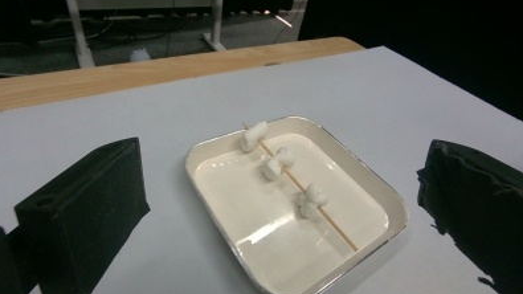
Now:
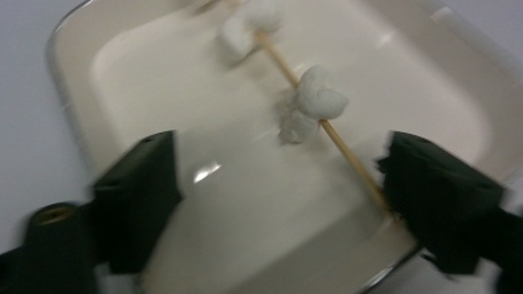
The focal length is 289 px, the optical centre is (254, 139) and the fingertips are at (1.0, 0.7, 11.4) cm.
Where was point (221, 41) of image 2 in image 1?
[266, 169]
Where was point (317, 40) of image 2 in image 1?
[309, 170]
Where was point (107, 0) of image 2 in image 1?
[210, 143]
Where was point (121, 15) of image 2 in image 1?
[210, 151]
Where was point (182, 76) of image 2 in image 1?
[242, 184]
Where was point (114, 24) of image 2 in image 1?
[206, 155]
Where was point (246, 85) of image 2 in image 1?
[276, 190]
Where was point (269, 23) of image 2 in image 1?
[289, 163]
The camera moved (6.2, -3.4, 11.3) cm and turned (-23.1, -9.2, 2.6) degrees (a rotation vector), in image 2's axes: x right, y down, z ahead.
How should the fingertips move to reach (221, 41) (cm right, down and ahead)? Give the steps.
Match in image 1: (266, 169)
Lens distortion: small
Without the rotation = (266, 169) rotated by (23.1, 9.2, -2.6) degrees = (314, 47)
Parallax in x = 314 - 221 = 93 px
Pixels from centre = 314 - 254 = 60 px
Depth = (focal length × move right - pixels from centre × move ahead) / parallax = (289 × 6.2 - 60 × 11.3) / 93 = (1791.8 - 678) / 93 = 1113.8 / 93 = 12.0 cm
Right of the camera = (x - centre x) × depth / focal length = (221 - 254) × 12.0 / 289 = -1.4 cm
Down from the camera = (y - centre y) × depth / focal length = (41 - 139) × 12.0 / 289 = -4.1 cm
From the fingertips = (right, down, depth) - fingertips = (-1.4, -4.1, 12.0) - (1.0, 0.7, 11.4) = (-2.4, -4.8, 0.6) cm
Is that point where the fingertips would close? no
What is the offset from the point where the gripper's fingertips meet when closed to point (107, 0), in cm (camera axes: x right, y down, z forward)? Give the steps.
Match in image 1: (210, 143)
Lens distortion: small
Without the rotation = (210, 143) rotated by (23.1, 9.2, -2.6) degrees = (253, 22)
Parallax in x = 253 - 107 = 146 px
Pixels from centre = 253 - 254 = -1 px
Depth = (focal length × move right - pixels from centre × move ahead) / parallax = (289 × 6.2 - (-1) × 11.3) / 146 = (1791.8 - (-11.3)) / 146 = 1803.1 / 146 = 12.3 cm
Right of the camera = (x - centre x) × depth / focal length = (107 - 254) × 12.3 / 289 = -6.3 cm
Down from the camera = (y - centre y) × depth / focal length = (0 - 139) × 12.3 / 289 = -5.9 cm
From the fingertips = (right, down, depth) - fingertips = (-6.3, -5.9, 12.3) - (1.0, 0.7, 11.4) = (-7.3, -6.6, 0.9) cm
Is that point where the fingertips would close? no
